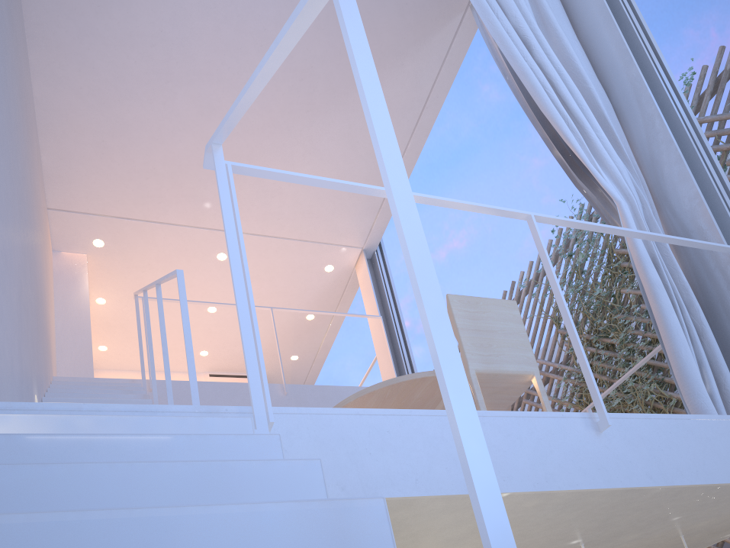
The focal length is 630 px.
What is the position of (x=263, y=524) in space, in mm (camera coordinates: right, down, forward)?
(-67, 155, 387)

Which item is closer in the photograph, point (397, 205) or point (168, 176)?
point (397, 205)

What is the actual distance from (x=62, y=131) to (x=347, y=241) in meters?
1.58

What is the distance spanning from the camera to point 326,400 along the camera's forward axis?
333 centimetres

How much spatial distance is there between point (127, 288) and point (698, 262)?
3208 mm

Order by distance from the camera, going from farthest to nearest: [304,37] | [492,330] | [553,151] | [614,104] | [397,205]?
1. [304,37]
2. [553,151]
3. [614,104]
4. [492,330]
5. [397,205]

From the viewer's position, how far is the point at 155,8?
306 centimetres

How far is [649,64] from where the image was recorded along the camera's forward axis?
92.3 inches

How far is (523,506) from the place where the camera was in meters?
1.10

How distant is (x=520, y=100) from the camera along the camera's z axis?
2.82 m

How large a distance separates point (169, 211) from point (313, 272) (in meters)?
0.94

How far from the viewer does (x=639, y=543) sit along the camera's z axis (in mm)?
1501

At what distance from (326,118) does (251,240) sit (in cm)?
83

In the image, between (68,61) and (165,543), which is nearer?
(165,543)

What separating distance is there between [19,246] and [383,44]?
1968mm

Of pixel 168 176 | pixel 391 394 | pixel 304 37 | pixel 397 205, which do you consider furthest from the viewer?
pixel 168 176

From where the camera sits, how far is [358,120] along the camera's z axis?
142 inches

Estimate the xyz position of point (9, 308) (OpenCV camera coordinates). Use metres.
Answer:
(-0.84, 0.08, 1.57)

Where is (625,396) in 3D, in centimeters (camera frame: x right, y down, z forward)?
(168, 74, 407)

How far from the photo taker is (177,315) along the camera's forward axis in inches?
170

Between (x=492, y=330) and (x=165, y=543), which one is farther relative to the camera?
(x=492, y=330)

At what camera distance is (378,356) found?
385cm

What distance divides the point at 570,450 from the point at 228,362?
12.8ft
